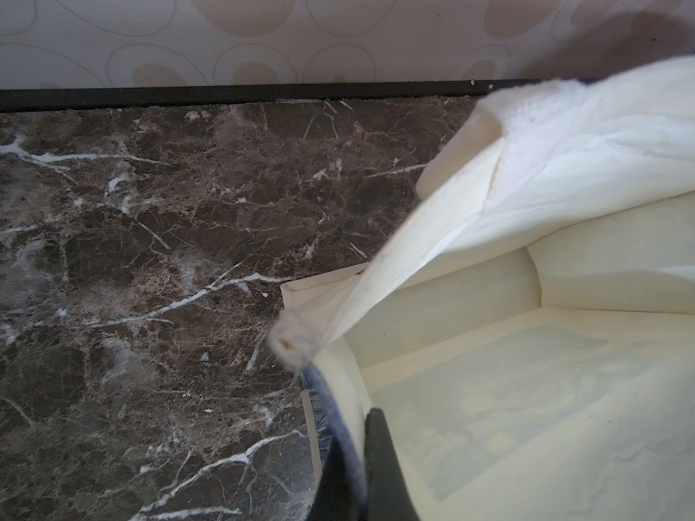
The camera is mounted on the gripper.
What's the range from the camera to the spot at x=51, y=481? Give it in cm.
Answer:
27.4cm
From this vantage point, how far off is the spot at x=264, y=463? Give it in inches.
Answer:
12.0in
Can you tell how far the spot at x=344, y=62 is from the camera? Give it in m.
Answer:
0.387m
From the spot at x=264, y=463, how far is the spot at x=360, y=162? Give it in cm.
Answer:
34.0cm
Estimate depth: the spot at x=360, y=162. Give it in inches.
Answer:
14.9in
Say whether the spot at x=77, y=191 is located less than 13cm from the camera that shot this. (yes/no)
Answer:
no
